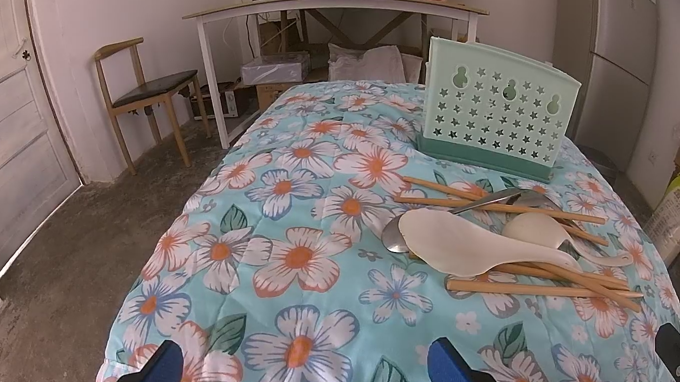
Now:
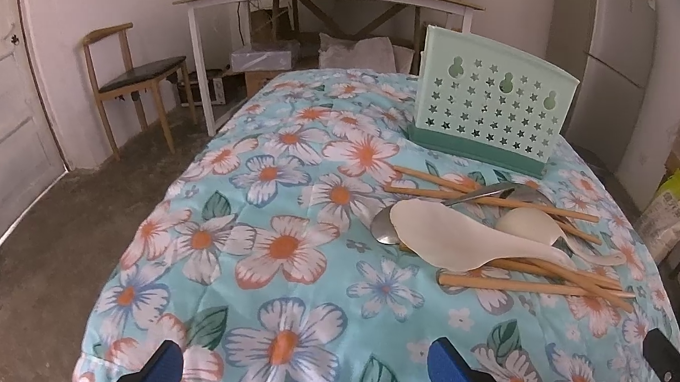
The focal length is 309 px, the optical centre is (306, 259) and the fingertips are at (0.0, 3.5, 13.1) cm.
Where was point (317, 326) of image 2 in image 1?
[331, 331]
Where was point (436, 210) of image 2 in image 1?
[444, 218]
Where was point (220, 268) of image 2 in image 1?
[239, 278]
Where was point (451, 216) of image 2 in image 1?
[458, 224]
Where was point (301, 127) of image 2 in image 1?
[313, 141]
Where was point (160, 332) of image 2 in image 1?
[182, 339]
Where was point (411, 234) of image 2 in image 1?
[419, 242]
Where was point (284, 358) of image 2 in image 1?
[300, 361]
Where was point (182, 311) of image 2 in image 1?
[203, 319]
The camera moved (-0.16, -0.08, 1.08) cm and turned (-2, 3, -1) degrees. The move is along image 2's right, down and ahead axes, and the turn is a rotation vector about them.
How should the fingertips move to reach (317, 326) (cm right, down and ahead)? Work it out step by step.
Same point in image 1: (331, 331)
Lens distortion: small
With the camera's turn undone = (331, 331) rotated by (2, -3, 1) degrees = (313, 320)
Shift in y = 320 − 326 = -6 px, too small to triangulate
Depth ≈ 17.0 cm
Right of the camera = (x − centre x) × depth / focal length = (317 − 306) × 17.0 / 309 = 0.6 cm
Down from the camera = (y − centre y) × depth / focal length = (326 − 259) × 17.0 / 309 = 3.7 cm
Offset = (right, down, depth) − fingertips = (0.6, 3.7, 17.0) − (0.0, 3.5, 13.1) = (0.6, 0.2, 3.9) cm
Between the fingers? no
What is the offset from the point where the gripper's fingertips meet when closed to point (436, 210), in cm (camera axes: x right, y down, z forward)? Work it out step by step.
Same point in image 1: (444, 218)
Lens distortion: too large to triangulate
Depth ≈ 21.4 cm
Right of the camera ≈ 9.7 cm
Down from the camera ≈ -3.6 cm
Offset = (right, down, depth) − fingertips = (9.7, -3.6, 21.4) − (0.0, 3.5, 13.1) = (9.7, -7.1, 8.3) cm
Between the fingers? no
